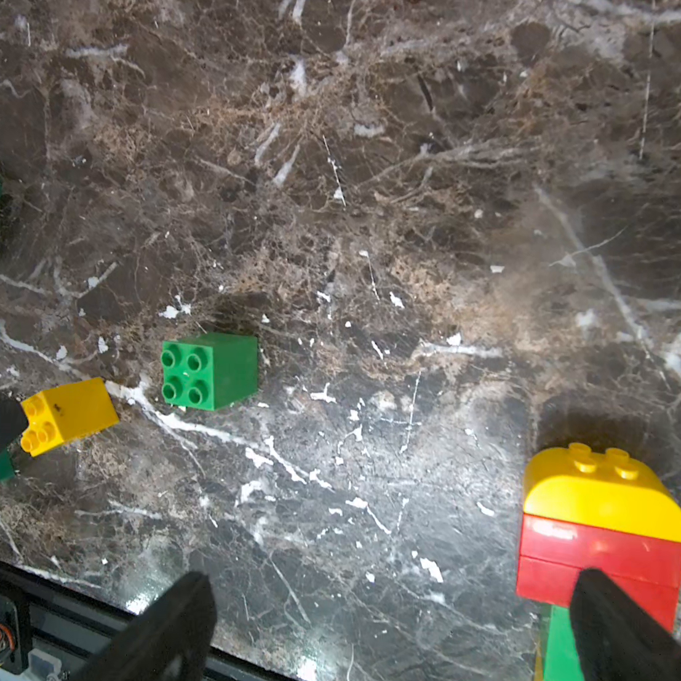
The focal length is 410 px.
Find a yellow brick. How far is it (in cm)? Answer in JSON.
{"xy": [69, 411], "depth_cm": 25.7}
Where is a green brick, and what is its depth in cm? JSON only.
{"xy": [208, 365], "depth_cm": 21.0}
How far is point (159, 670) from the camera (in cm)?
7.6
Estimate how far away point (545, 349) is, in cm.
20.0
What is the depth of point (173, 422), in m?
0.272
